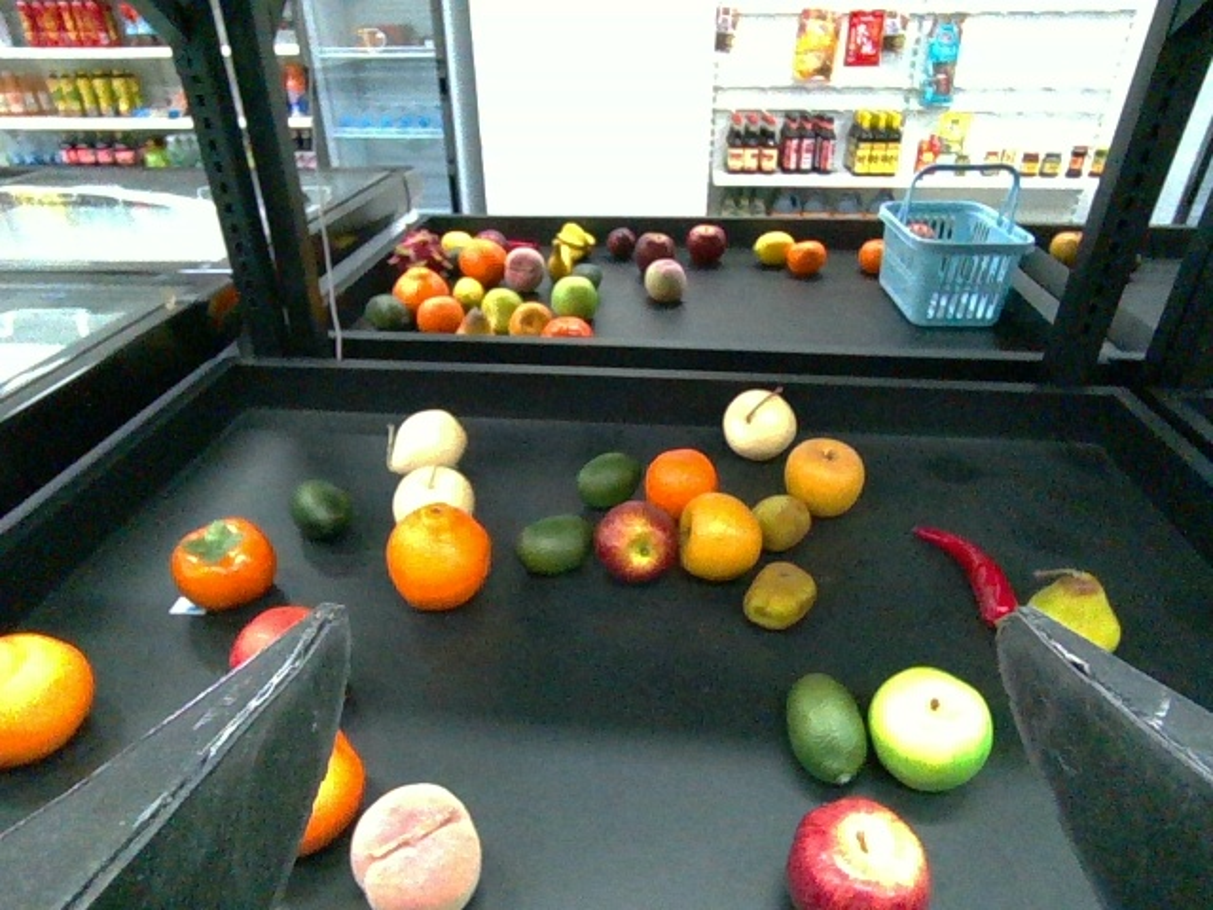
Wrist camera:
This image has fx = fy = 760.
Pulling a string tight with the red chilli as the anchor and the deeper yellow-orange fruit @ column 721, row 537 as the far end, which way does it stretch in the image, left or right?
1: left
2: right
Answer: 1
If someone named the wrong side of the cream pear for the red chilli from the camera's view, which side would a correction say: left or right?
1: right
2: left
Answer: 1
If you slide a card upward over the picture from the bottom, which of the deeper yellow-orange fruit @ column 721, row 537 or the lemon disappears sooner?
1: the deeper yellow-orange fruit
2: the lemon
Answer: 1
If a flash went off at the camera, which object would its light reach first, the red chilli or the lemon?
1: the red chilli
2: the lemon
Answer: 1
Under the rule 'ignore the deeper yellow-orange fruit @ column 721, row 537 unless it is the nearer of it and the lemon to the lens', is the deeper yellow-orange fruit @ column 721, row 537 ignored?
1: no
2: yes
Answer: 1
